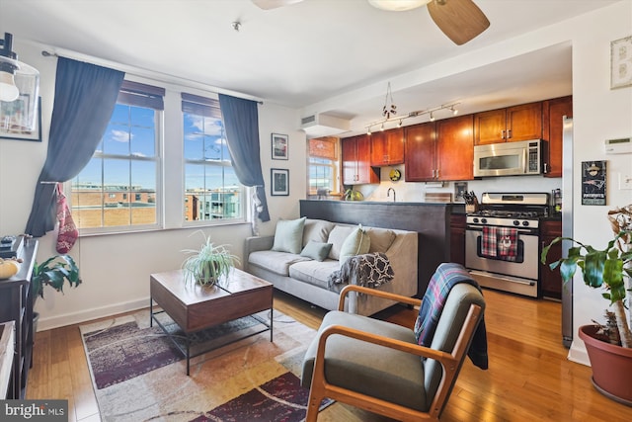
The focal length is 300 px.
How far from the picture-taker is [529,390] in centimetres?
195

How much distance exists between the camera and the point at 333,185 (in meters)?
6.04

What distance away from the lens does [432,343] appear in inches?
59.0

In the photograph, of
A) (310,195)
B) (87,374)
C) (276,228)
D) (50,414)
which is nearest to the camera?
(50,414)

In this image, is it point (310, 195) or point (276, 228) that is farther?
point (310, 195)

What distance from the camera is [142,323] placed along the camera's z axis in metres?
2.95

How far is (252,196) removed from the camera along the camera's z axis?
4.27 meters

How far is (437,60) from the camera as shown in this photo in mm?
3021

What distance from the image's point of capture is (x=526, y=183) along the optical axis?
4.23 m

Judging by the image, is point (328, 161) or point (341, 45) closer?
point (341, 45)

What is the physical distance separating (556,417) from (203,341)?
8.06 feet

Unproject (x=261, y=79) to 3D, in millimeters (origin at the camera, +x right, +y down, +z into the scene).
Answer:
(-636, -1524, 3537)

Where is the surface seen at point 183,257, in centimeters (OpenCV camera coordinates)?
(-161, 56, 368)

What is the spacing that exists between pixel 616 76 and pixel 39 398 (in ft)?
14.1

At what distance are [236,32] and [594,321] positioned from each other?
3.47 metres

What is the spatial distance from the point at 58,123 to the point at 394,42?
315 centimetres

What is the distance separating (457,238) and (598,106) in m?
2.48

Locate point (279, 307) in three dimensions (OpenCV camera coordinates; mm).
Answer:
(-399, 1071, 3373)

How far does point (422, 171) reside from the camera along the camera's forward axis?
4.99m

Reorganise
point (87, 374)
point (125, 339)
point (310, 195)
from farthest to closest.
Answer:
point (310, 195), point (125, 339), point (87, 374)

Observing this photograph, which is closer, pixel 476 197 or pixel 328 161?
pixel 476 197

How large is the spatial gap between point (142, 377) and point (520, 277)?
4.09m

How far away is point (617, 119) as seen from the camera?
2.10m
